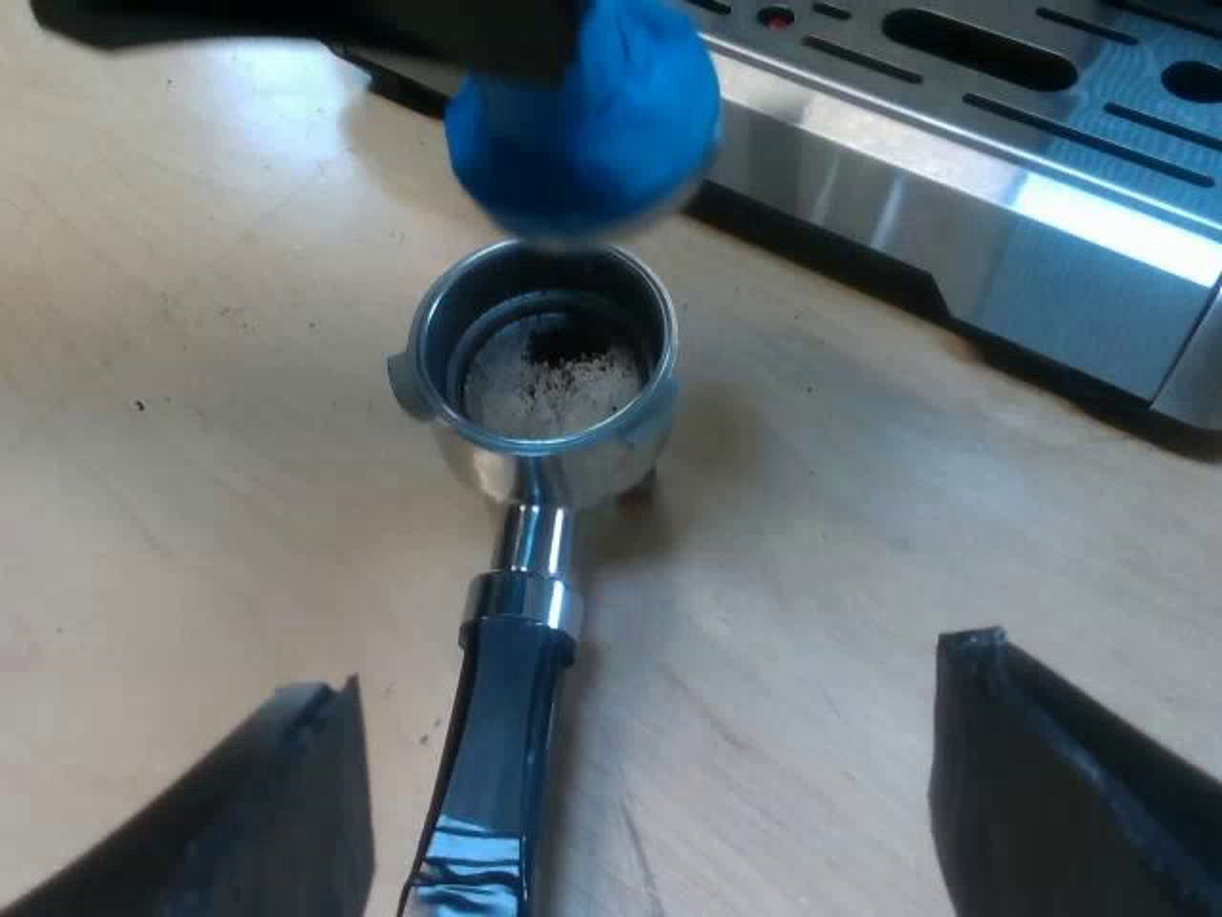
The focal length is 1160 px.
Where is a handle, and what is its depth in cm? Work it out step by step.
Position in the image: (472, 868)
Endpoints: (441, 762), (545, 779)
Span in the image = √((545 - 441)² + (779 - 762)²) = 105 px
Real span ≈ 2.1 cm
Distance from the camera = focal length × real span / span in the image = 1160 × 2.1 / 105 = 23.2 cm
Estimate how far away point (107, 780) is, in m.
0.270
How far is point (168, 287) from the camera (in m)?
0.361
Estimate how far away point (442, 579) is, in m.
0.297
